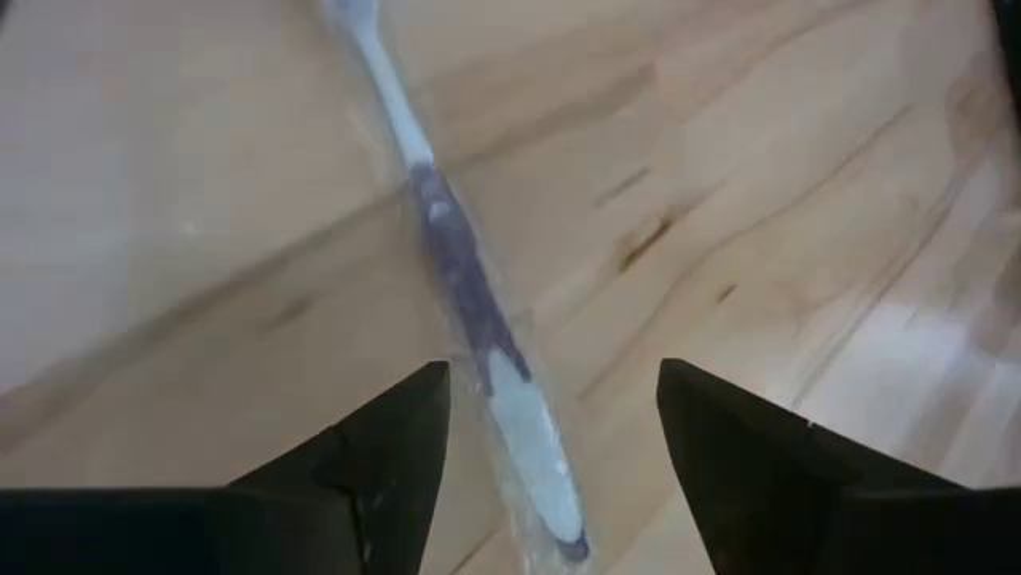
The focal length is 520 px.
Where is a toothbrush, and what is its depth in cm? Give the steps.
Position in the image: (519, 408)
Endpoints: (442, 285), (483, 267)
Apparent span = sqrt((483 - 442)^2 + (285 - 267)^2) = 45 px
Actual span: about 1.3 cm
Distance = focal length * actual span / apparent span = 520 * 1.3 / 45 = 15.0 cm
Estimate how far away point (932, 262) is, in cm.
29.1
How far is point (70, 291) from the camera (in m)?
0.097
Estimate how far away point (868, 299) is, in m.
0.253
